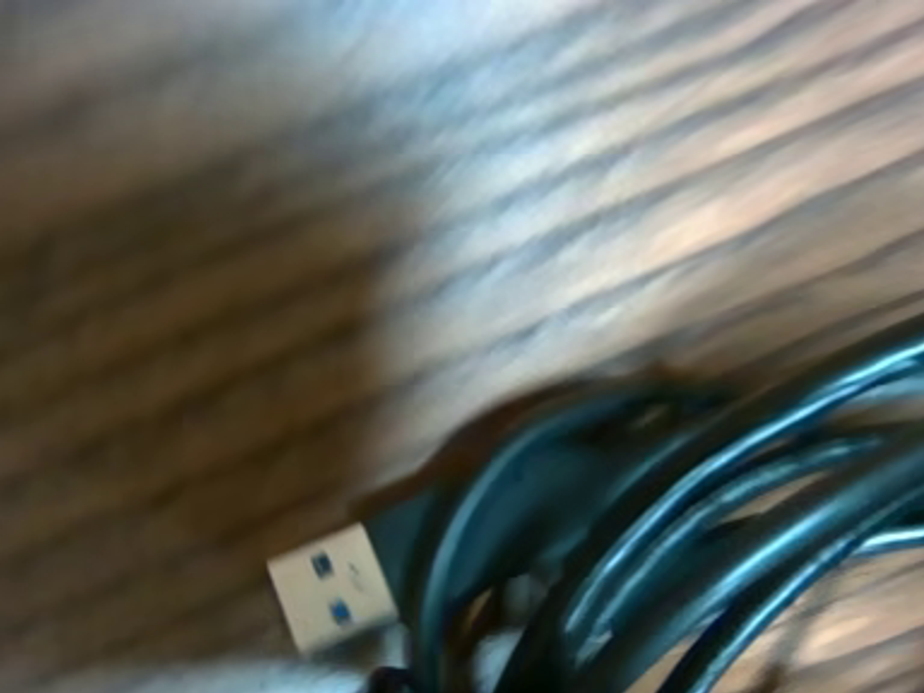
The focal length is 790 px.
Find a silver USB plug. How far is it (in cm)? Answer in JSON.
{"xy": [333, 595], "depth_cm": 9.8}
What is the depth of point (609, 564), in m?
0.089
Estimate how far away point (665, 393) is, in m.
0.101
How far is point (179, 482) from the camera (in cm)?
8.9
